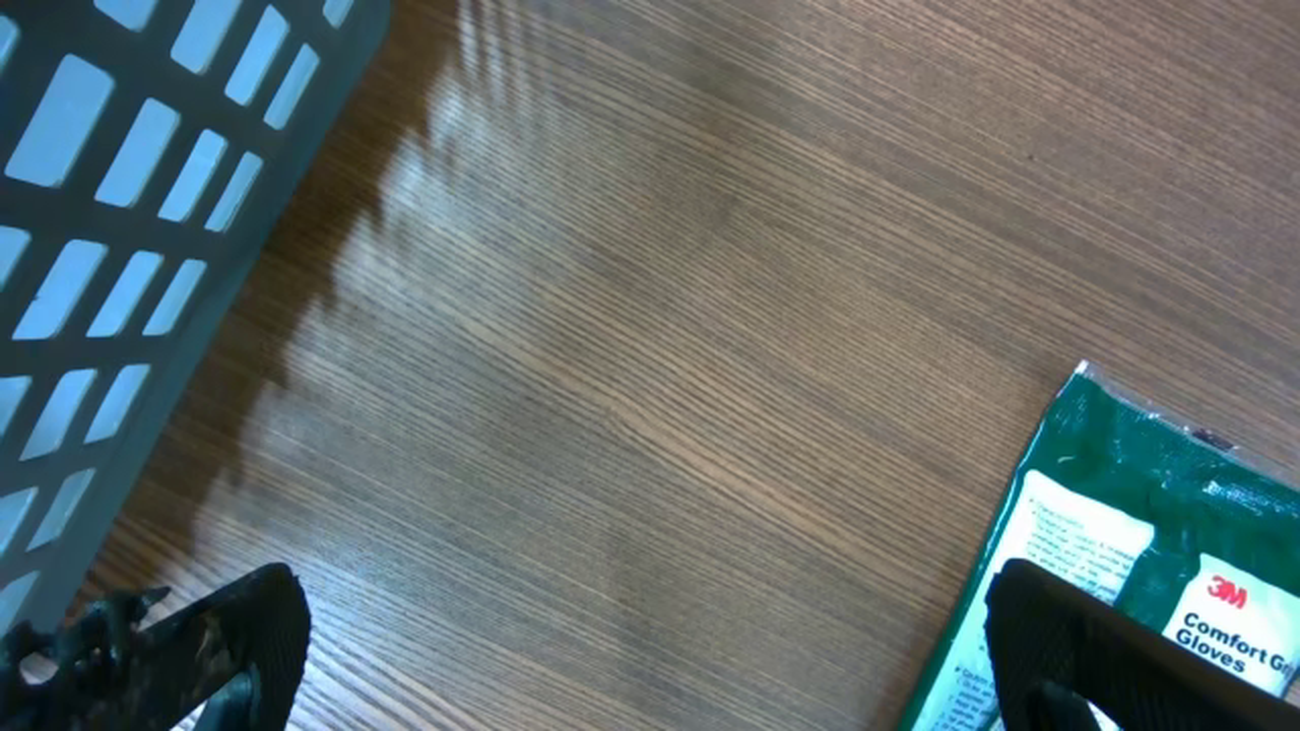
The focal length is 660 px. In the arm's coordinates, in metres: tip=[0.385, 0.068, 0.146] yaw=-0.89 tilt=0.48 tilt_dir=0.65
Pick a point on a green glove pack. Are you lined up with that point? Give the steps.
Green glove pack: at (1144, 510)
Spot straight below the gripper: (643, 464)
Gap right in the picture ≈ 0.191 m
Gap up in the picture ≈ -0.015 m
Picture right, in the arm's axes = (cos(yaw), sin(yaw)) = (cos(-0.89), sin(-0.89)) = (0.629, -0.777)
Picture up, in the arm's axes = (-sin(yaw), cos(yaw)) = (0.777, 0.629)
Move = gap right × picture right + gap up × picture up = 0.191 × (0.629, -0.777) + (-0.015) × (0.777, 0.629) = (0.108, -0.158) m
Goal = tip + move = (0.385, 0.068) + (0.108, -0.158) = (0.493, -0.090) m
Distance to move = √(0.108² + (-0.158)²) = 0.191 m
Lined up (within 0.02 m)? 0.191 ≥ 0.02, so no
